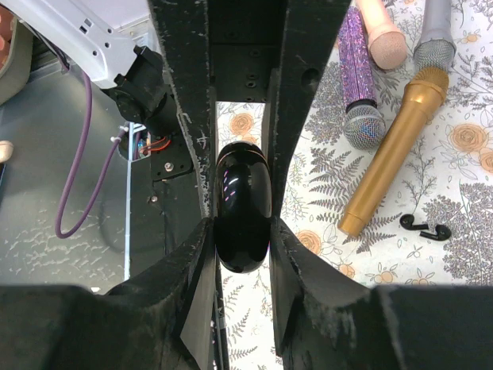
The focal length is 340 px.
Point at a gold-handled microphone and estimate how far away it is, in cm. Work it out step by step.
Position in the image: (425, 95)
Edges: (340, 229), (440, 69)
Apparent span = sqrt((440 - 340)**2 + (229 - 69)**2) = 189 px
True span ~ 23.2 cm
Depth = focal length * true span / apparent span = 340 * 23.2 / 189 = 41.7 cm
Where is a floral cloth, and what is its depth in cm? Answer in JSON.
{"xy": [485, 183], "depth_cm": 38.8}
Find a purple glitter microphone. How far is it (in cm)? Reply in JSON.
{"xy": [363, 121], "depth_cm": 41.3}
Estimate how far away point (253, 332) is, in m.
0.40
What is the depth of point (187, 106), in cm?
14.0
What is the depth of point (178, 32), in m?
0.12
